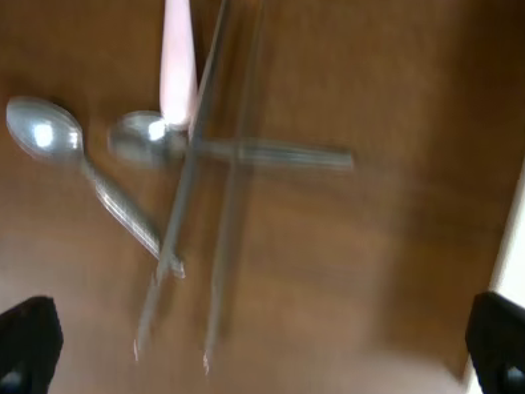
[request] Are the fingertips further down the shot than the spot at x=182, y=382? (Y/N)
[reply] N
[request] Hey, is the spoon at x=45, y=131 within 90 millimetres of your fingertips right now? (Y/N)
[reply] N
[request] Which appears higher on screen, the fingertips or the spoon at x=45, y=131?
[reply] the spoon at x=45, y=131
